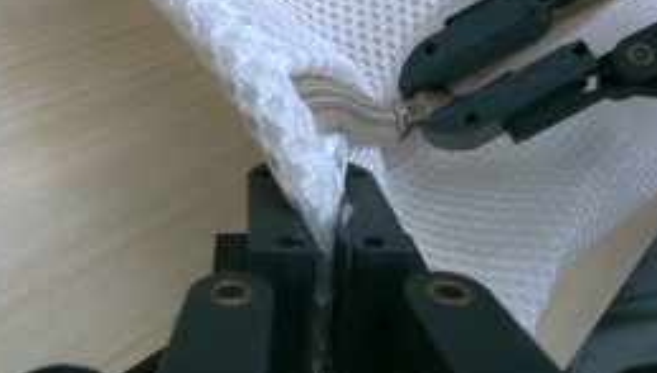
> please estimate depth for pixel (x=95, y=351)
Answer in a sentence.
Its depth is about 4.4 inches.
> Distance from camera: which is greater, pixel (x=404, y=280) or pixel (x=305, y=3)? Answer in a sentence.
I think pixel (x=305, y=3).
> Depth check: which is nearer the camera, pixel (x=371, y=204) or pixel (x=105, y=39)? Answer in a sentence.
Pixel (x=371, y=204) is nearer the lens.
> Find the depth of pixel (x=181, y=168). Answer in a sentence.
Its depth is about 5.3 inches.
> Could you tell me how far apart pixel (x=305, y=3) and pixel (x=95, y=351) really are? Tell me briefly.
approx 4.5 inches
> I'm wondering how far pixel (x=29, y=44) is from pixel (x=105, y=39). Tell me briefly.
roughly 0.7 inches
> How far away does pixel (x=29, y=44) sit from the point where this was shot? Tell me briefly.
Close to 4.9 inches.
